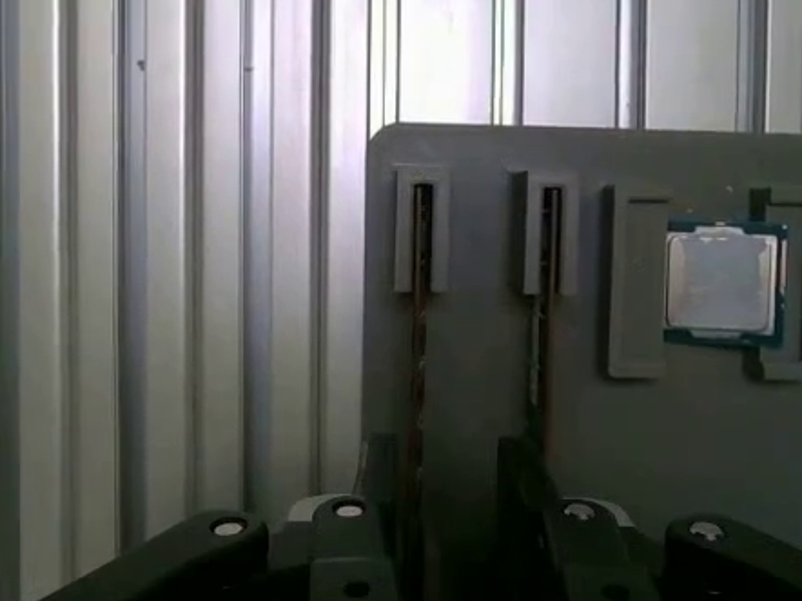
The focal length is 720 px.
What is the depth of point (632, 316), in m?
0.21
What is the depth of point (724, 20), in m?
0.23
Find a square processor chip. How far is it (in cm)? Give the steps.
Position in the image: (726, 266)
Opposite edges: (723, 344), (727, 224)
Apparent span = √((727 - 723)² + (344 - 224)²) = 120 px
Actual span ≈ 3.6 cm
Depth = focal length × actual span / apparent span = 720 × 3.6 / 120 = 21.6 cm
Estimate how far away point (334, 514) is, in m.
0.12
